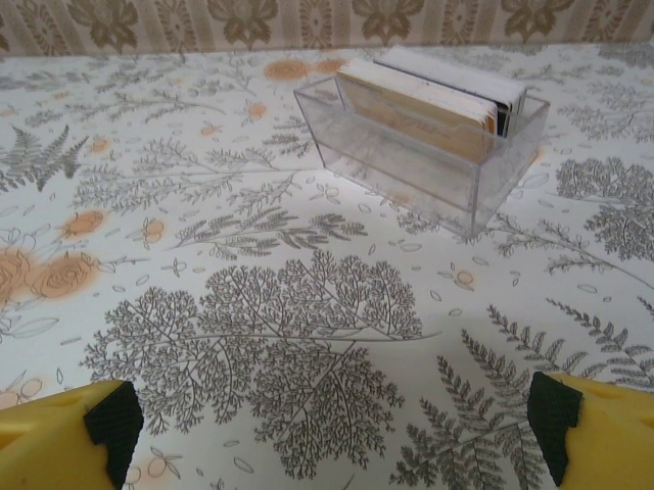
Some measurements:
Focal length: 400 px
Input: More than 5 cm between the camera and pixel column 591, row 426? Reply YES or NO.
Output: YES
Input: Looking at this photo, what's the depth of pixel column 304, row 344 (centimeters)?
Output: 18.2 cm.
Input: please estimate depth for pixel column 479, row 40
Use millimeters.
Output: I'd estimate 403 mm.
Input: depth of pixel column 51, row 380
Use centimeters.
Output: Depth: 17.5 cm.
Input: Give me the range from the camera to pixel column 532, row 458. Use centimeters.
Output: Around 14.8 cm.
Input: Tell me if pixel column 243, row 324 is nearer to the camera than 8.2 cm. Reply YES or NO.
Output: NO
